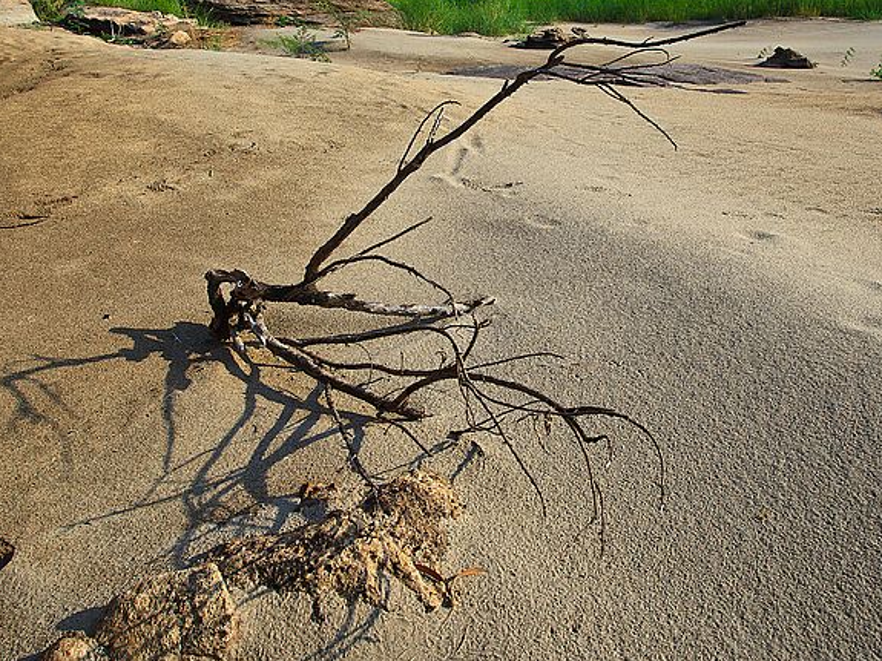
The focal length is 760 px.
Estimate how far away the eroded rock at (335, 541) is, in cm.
110.9
